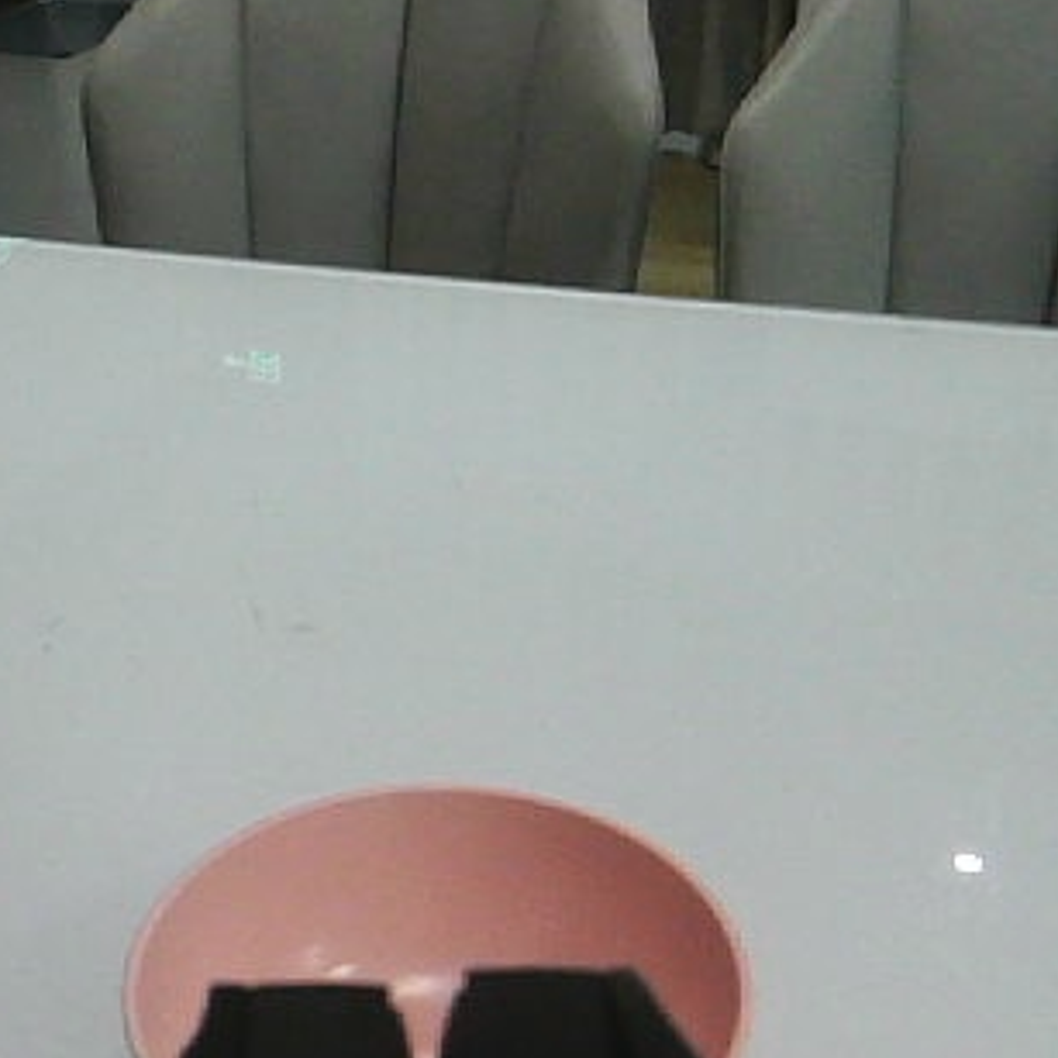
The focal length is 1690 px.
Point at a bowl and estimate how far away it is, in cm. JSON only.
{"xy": [415, 887], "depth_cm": 42.2}
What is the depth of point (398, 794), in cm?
41.9
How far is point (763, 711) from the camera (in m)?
0.561
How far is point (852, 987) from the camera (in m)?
0.444
